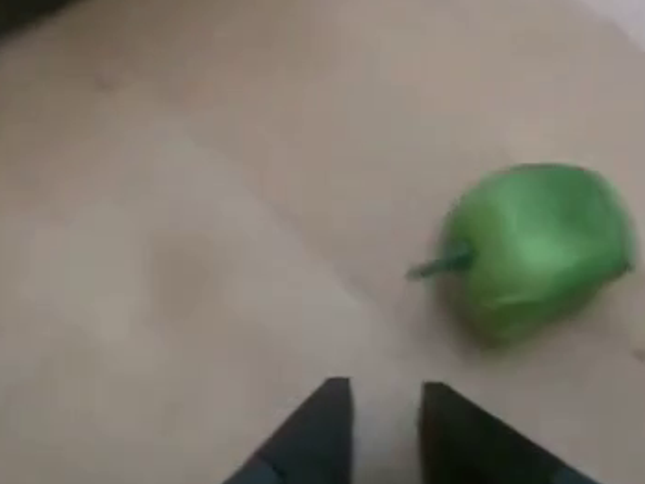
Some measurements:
For the arm to point straight at the green pepper at (540, 247), its up/down shift in the gripper's own frame is 0.029 m up.
The green pepper at (540, 247) sits 0.099 m from the camera.
The green pepper at (540, 247) lies to the gripper's right.
